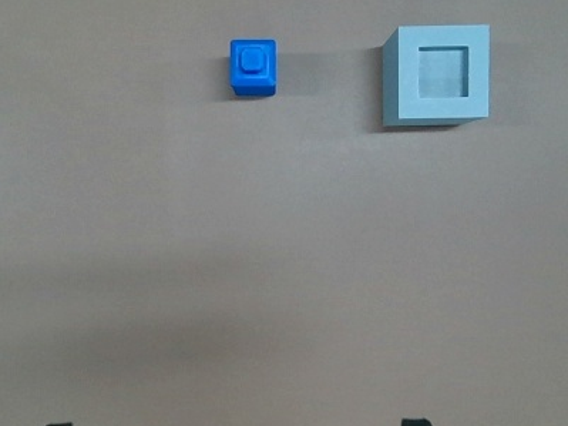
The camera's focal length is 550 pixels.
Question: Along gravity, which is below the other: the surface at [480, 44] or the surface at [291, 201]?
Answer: the surface at [291, 201]

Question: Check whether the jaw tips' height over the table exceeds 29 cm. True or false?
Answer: true

